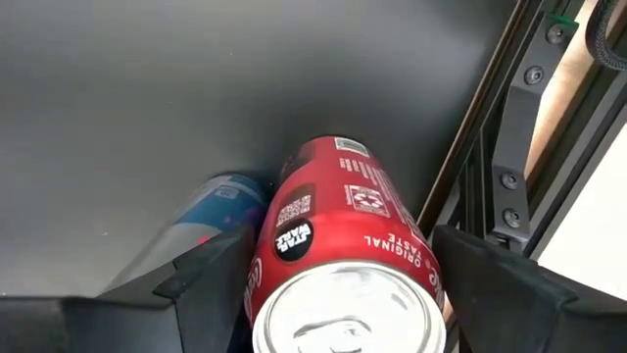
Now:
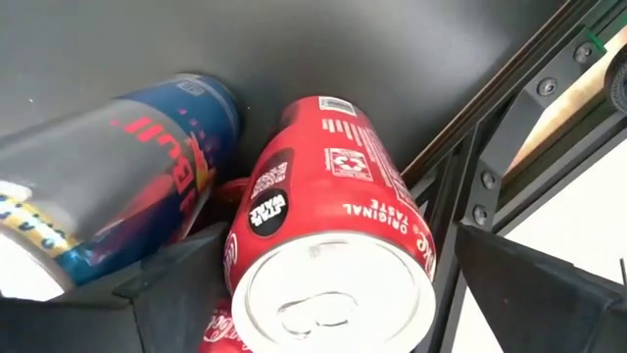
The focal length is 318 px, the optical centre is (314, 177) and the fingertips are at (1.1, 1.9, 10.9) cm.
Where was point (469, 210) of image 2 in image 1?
[498, 215]
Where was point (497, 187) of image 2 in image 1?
[521, 186]
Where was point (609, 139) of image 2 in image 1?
[621, 108]
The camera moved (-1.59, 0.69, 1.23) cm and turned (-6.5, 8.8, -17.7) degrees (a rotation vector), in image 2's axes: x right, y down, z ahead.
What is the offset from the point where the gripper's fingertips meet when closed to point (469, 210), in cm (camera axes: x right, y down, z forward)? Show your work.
In image 1: (498, 215)
Lens distortion: small
Corrected for the turn = (498, 215) rotated by (6.5, -8.8, 17.7) degrees = (423, 220)
Parallax in x = 423 - 469 = -46 px
Pixels from centre = 423 - 314 = 109 px
Depth = (focal length * move right - pixels from centre * move ahead) / parallax = (318 * (-1.59) - 109 * 1.23) / (-46) = (-505.62 - 134.07) / (-46) = -639.69 / (-46) = 13.9 cm
Right of the camera = (x - centre x) * depth / focal length = (469 - 314) * 13.9 / 318 = 6.8 cm
Down from the camera = (y - centre y) * depth / focal length = (210 - 177) * 13.9 / 318 = 1.4 cm
From the fingertips = (right, down, depth) - fingertips = (6.8, 1.4, 13.9) - (1.1, 1.9, 10.9) = (5.7, -0.5, 3.0) cm
If I closed now, would that point be between the fingertips? no
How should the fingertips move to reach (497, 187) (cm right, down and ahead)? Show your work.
In image 1: (521, 186)
Lens distortion: small
Corrected for the turn = (521, 186) rotated by (6.5, -8.8, 17.7) degrees = (451, 201)
Parallax in x = 451 - 497 = -46 px
Pixels from centre = 451 - 314 = 137 px
Depth = (focal length * move right - pixels from centre * move ahead) / parallax = (318 * (-1.59) - 137 * 1.23) / (-46) = (-505.62 - 168.51) / (-46) = -674.13 / (-46) = 14.7 cm
Right of the camera = (x - centre x) * depth / focal length = (497 - 314) * 14.7 / 318 = 8.5 cm
Down from the camera = (y - centre y) * depth / focal length = (187 - 177) * 14.7 / 318 = 0.5 cm
From the fingertips = (right, down, depth) - fingertips = (8.5, 0.5, 14.7) - (1.1, 1.9, 10.9) = (7.4, -1.4, 3.8) cm
If I closed now, would that point be between the fingertips? no
